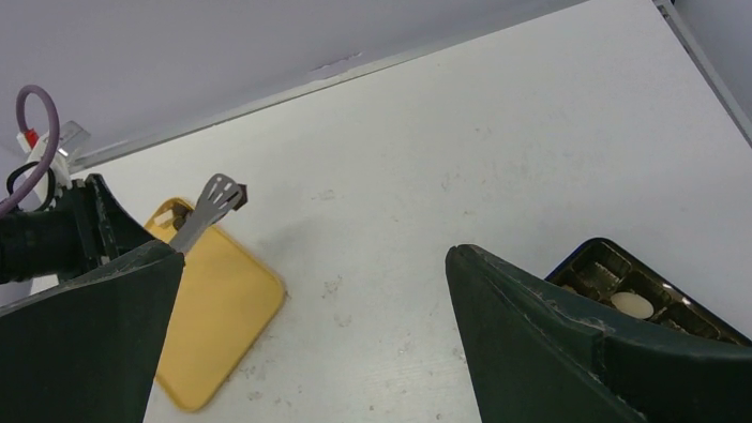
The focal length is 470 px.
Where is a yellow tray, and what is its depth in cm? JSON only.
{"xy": [230, 297], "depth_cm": 68.6}
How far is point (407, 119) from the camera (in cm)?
71.2
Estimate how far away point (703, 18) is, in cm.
61.0
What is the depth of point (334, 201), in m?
0.694
